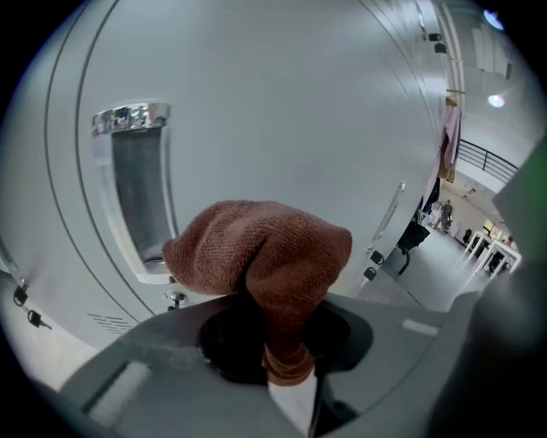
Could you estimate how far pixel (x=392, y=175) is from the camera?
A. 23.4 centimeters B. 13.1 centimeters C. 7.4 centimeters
B

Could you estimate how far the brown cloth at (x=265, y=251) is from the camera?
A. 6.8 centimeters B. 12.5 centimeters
A

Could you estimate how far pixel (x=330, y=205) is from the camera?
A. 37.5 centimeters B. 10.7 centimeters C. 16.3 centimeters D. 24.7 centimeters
B

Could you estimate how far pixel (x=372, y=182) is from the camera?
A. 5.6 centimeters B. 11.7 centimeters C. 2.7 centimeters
B

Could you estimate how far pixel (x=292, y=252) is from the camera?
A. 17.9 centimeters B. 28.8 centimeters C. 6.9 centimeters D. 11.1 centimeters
C

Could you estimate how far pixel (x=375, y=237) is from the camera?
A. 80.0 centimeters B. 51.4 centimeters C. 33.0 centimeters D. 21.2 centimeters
D

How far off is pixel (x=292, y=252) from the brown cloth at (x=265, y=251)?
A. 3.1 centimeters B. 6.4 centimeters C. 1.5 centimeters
C

